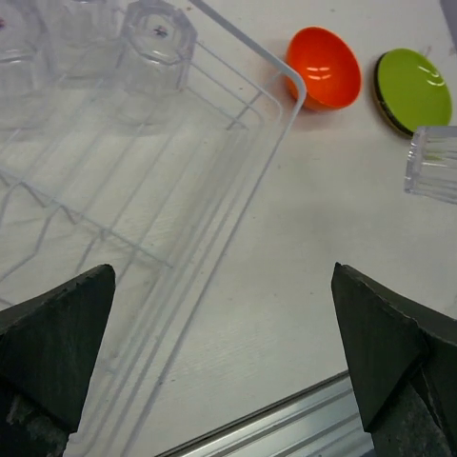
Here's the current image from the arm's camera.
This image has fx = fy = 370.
From the end effector fingertips to the dish rack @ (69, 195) it is 0.277 metres.
The bowl @ (320, 56) lies to the gripper's right.
The along-axis distance from the fingertips to the bowl @ (320, 56) works out to 0.425 metres.
